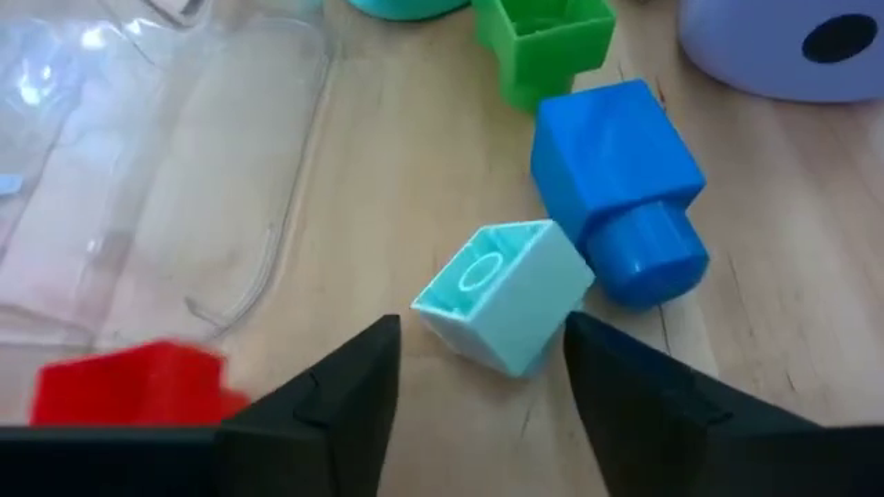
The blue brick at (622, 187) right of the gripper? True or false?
True.
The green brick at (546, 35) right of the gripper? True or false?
True.
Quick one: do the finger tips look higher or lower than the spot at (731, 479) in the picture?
The finger tips are higher in the picture.
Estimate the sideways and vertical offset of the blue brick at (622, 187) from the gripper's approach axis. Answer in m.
To center the blue brick at (622, 187) on the tool axis, the gripper moves 0.033 m to the right and 0.033 m up.
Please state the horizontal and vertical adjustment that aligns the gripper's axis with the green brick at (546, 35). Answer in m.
Move the gripper 0.018 m to the right and 0.070 m up.
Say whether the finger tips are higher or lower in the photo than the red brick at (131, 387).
The finger tips are higher in the photo.
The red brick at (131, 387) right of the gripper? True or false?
False.
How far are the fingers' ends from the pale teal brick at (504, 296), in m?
It's 0.015 m.
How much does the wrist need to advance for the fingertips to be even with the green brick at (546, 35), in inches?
1.7 in.
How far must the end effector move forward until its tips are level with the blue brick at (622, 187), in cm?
That'd be 1.3 cm.
